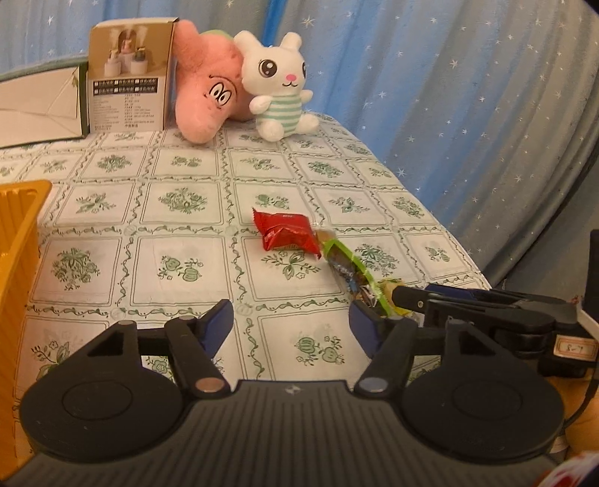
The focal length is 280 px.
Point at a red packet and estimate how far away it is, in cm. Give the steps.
Position in the image: (279, 229)
Edge pixels: (284, 246), (289, 213)
Span in pixels = √((289 - 284)² + (246 - 213)²) = 33 px
Physical span ≈ 3.1 cm
Depth = focal length · physical span / span in pixels = 280 · 3.1 / 33 = 26.3 cm
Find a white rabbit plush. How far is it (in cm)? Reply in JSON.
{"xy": [273, 73], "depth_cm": 36.3}
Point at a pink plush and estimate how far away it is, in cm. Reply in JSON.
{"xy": [210, 93], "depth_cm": 37.7}
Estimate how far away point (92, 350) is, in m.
0.065
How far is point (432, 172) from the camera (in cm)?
77.8
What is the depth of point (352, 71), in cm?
60.5
